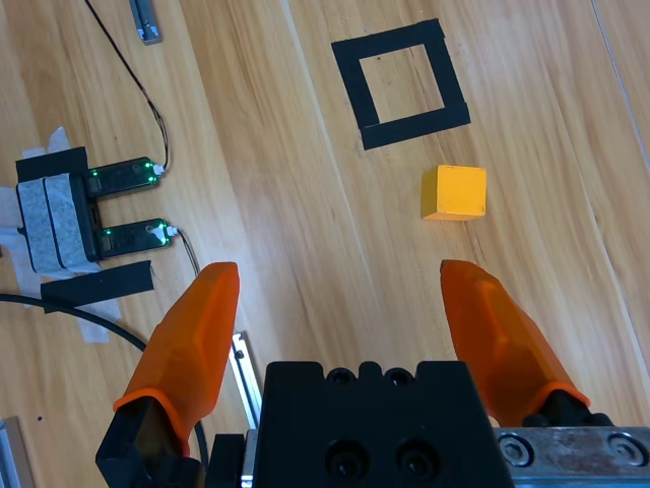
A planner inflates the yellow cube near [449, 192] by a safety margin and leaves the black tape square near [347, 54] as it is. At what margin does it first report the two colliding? Approximately 3.9 centimeters.
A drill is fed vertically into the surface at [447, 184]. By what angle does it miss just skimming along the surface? Approximately 89°.
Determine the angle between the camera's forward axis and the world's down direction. Approximately 7°.
